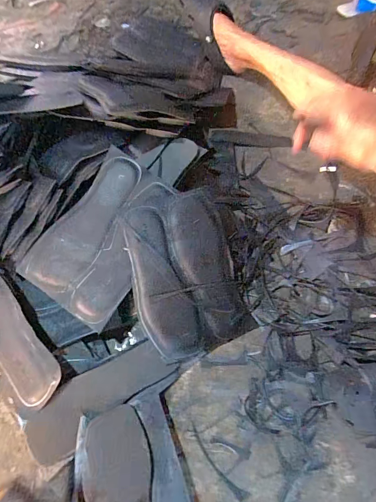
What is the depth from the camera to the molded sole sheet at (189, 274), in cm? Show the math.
Edge pixels: (160, 185), (213, 349)
True size across the line of sight ≈ 31.7 cm
Size in the image = √((213 - 160)² + (349 - 185)²) = 172 px
Focal length ≈ 330 px
Depth = focal length × true size / size in the image = 330 × 31.7 / 172 = 60.8 cm
